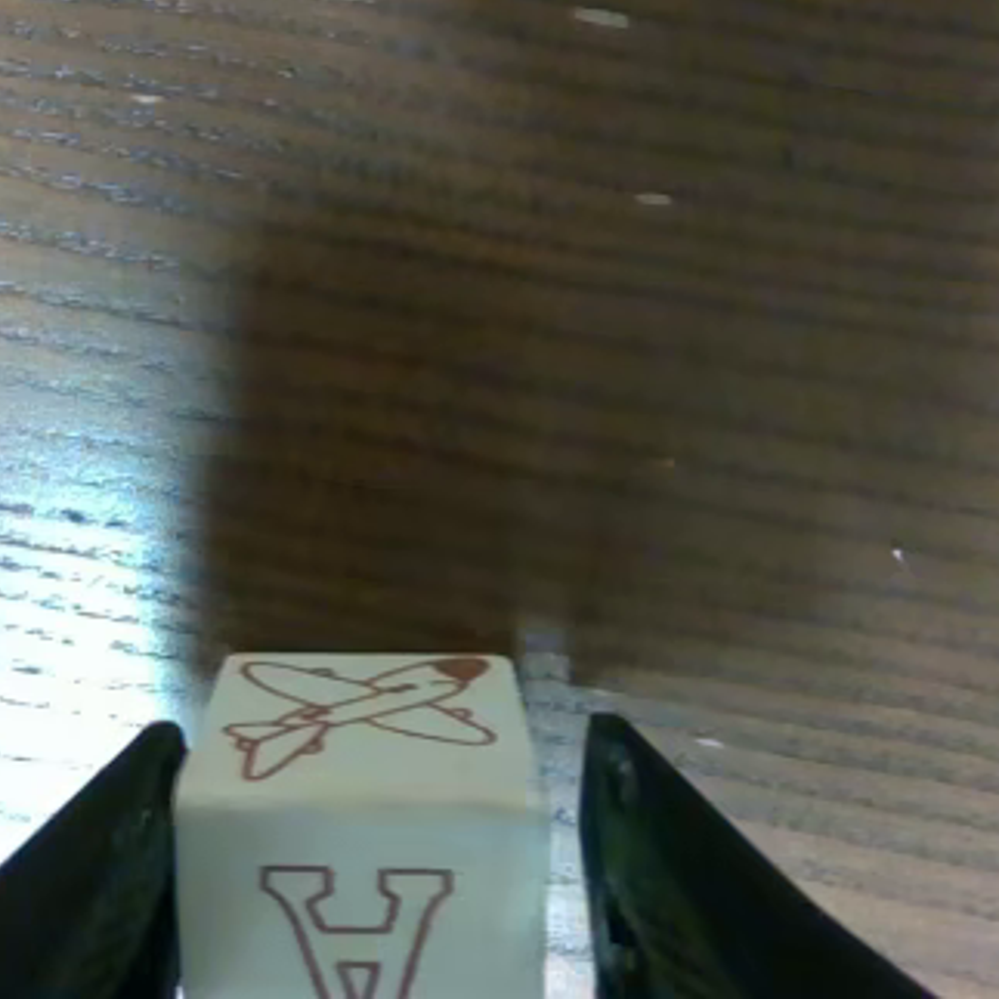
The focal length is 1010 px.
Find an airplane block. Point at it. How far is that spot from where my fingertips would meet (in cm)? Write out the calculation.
Where the fingertips would meet: pixel (366, 807), depth ≈ 9.5 cm
Airplane block: pixel (360, 814), depth ≈ 8.0 cm
Forward = object depth - fingertip depth = 8.0 - 9.5 = -1.5 cm
Right of the fingertips ≈ 0.0 cm
Down from the fingertips ≈ -0.5 cm
Straight-line distance = √(forward² + right² + down²) = √((-1.5)² + 0.0² + (-0.5)²) = 1.6 cm
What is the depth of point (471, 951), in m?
0.081
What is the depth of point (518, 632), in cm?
10.6
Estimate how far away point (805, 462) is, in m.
0.102
